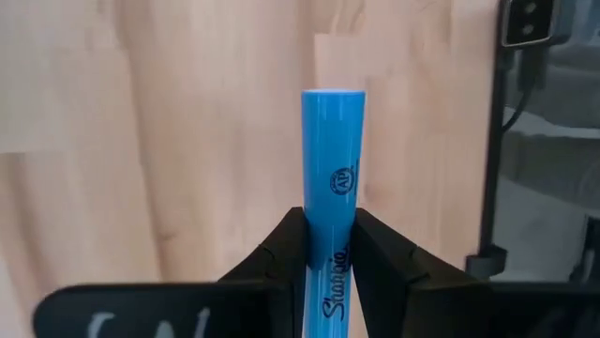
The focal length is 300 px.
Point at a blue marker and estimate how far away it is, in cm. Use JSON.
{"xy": [332, 106], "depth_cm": 8.1}
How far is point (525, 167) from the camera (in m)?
0.363
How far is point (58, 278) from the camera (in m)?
0.221
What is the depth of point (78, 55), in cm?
20.2
